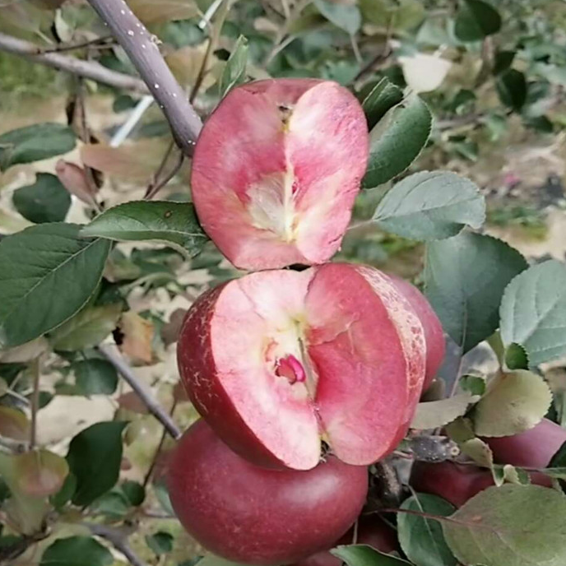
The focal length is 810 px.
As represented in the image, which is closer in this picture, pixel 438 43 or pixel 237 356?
pixel 237 356

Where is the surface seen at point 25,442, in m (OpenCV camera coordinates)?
(-0.19, 0.12, 0.60)

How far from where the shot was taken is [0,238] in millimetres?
522

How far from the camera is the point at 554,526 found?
29 centimetres

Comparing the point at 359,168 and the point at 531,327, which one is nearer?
the point at 359,168

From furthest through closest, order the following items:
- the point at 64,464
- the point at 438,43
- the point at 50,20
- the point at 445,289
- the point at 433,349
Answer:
the point at 438,43 → the point at 50,20 → the point at 64,464 → the point at 445,289 → the point at 433,349

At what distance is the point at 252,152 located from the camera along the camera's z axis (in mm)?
301

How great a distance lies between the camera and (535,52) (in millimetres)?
1101

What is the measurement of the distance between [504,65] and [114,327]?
0.69 metres

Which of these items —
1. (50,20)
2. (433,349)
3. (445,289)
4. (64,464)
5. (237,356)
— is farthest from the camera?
(50,20)

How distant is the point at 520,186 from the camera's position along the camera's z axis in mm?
1363

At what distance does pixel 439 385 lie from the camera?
0.38 meters

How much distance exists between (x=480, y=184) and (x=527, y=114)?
0.82 ft

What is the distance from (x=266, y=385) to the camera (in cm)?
29

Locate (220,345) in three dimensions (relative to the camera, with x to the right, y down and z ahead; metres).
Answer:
(-0.02, 0.02, 0.28)

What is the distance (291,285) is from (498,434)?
108mm

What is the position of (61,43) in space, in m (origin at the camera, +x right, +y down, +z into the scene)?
(-0.17, -0.18, 0.61)

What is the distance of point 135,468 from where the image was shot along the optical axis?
0.97 meters

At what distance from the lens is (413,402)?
29 centimetres

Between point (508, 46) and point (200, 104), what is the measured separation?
2.59ft

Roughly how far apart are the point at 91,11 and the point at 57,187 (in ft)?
0.59

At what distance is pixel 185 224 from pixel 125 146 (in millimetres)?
232
